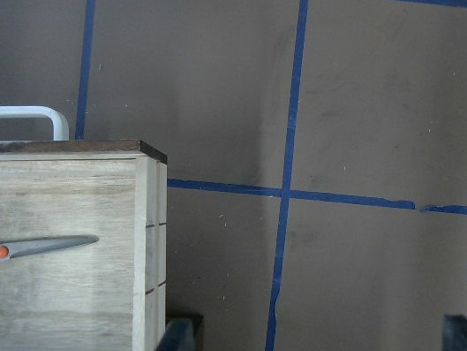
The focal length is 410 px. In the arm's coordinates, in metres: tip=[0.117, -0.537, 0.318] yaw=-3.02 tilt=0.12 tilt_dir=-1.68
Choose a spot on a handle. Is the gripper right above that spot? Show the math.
Handle: at (30, 111)
Going straight down, the gripper lands at: (290, 229)
Gap right in the picture ≈ -0.219 m
Gap up in the picture ≈ 0.119 m
Picture right, in the arm's axes = (cos(yaw), sin(yaw)) = (cos(-3.02), sin(-3.02)) = (-0.993, -0.121)
Picture up, in the arm's axes = (-sin(yaw), cos(yaw)) = (0.121, -0.993)
Move = gap right × picture right + gap up × picture up = -0.219 × (-0.993, -0.121) + 0.119 × (0.121, -0.993) = (0.232, -0.092) m
New position = tip + move = (0.117, -0.537) + (0.232, -0.092) = (0.349, -0.629) m
Length of the move = √(0.232² + (-0.092)²) = 0.250 m
Lined up (within 0.02 m)? 0.250 ≥ 0.02, so no
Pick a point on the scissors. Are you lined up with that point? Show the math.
Scissors: at (14, 248)
Going straight down, the gripper lands at: (290, 229)
Gap right in the picture ≈ -0.249 m
Gap up in the picture ≈ 0.002 m
Picture right, in the arm's axes = (cos(yaw), sin(yaw)) = (cos(-3.02), sin(-3.02)) = (-0.993, -0.121)
Picture up, in the arm's axes = (-sin(yaw), cos(yaw)) = (0.121, -0.993)
Move = gap right × picture right + gap up × picture up = -0.249 × (-0.993, -0.121) + 0.002 × (0.121, -0.993) = (0.247, 0.028) m
New position = tip + move = (0.117, -0.537) + (0.247, 0.028) = (0.364, -0.509) m
Length of the move = √(0.247² + 0.028²) = 0.249 m
Lined up (within 0.02 m)? 0.249 ≥ 0.02, so no
